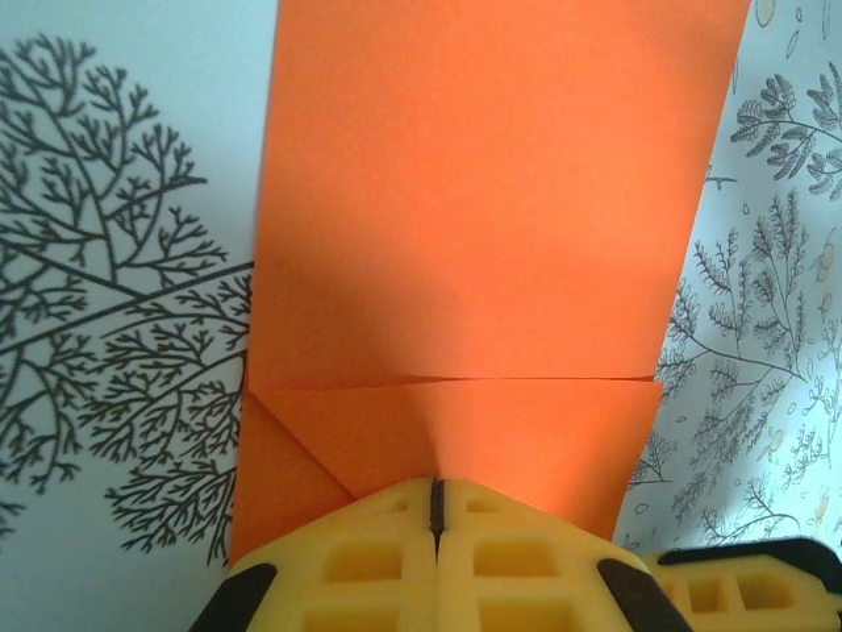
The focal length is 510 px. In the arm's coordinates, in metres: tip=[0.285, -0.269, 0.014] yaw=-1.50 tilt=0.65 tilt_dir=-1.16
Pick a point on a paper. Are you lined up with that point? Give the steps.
Paper: at (487, 211)
Spot straight below the gripper: (429, 500)
Error right in the image: about 0.013 m
Error up in the image: about 0.052 m
Image right, in the arm's axes = (cos(yaw), sin(yaw)) = (cos(-1.50), sin(-1.50)) = (0.071, -0.997)
Image up, in the arm's axes = (-sin(yaw), cos(yaw)) = (0.997, 0.071)
Move = error right * image right + error up * image up = 0.013 * (0.071, -0.997) + 0.052 * (0.997, 0.071) = (0.053, -0.009) m
Goal = tip + move = (0.285, -0.269) + (0.053, -0.009) = (0.338, -0.278) m
Distance to move = sqrt(0.053^2 + (-0.009)^2) = 0.054 m
Lined up (within 0.02 m)? 0.054 >= 0.02, so no
